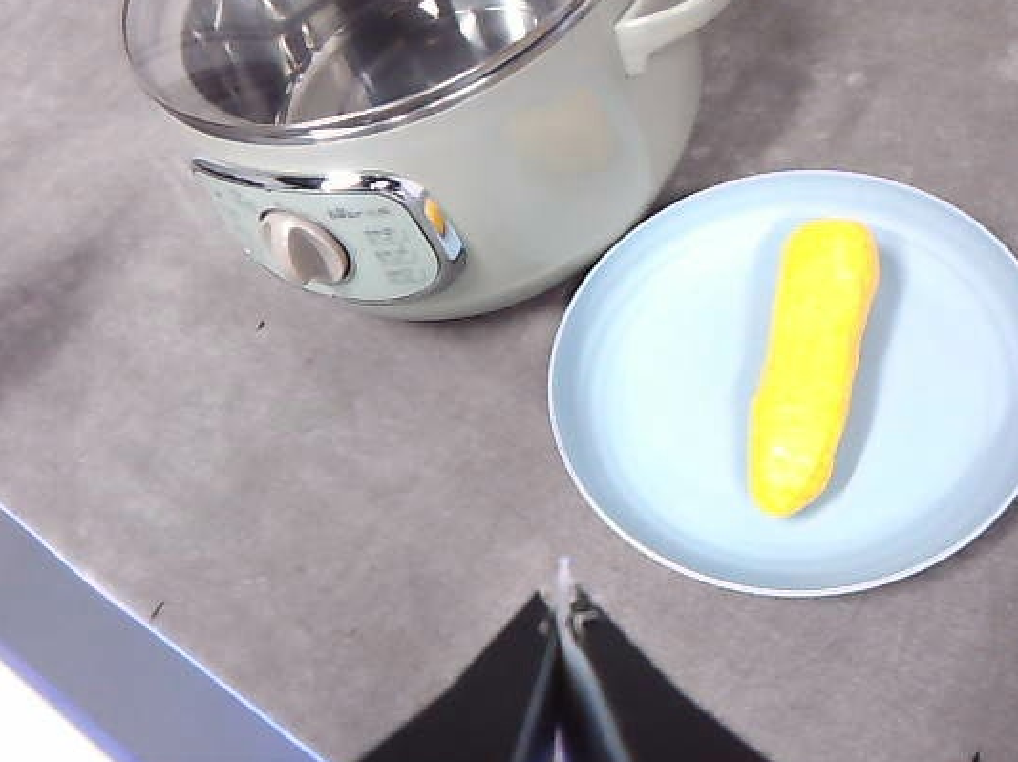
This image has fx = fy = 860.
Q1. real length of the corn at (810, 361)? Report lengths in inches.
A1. ~5.1in

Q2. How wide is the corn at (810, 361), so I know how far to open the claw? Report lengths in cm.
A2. ~3.6cm

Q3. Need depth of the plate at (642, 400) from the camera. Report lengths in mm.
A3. ~383mm

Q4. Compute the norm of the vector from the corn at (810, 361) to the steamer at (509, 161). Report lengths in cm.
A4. ~14.2cm

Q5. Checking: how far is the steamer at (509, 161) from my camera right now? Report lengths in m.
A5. ~0.338m

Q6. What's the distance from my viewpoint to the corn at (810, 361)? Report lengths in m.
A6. ~0.336m

